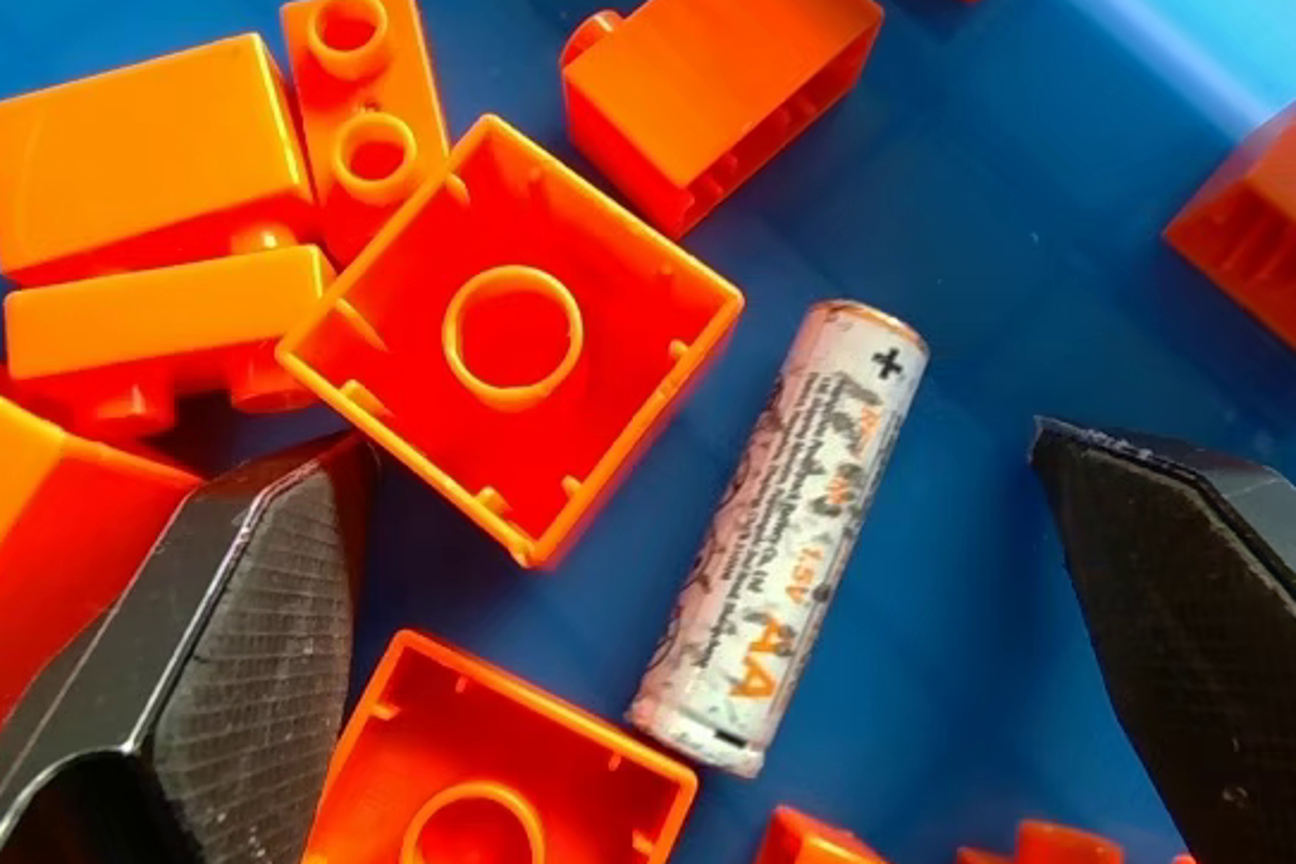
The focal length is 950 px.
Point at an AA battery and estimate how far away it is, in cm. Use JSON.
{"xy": [781, 533], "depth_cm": 9.6}
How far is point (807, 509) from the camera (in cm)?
9.6
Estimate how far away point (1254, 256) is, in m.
0.11
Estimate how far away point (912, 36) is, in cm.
12.3
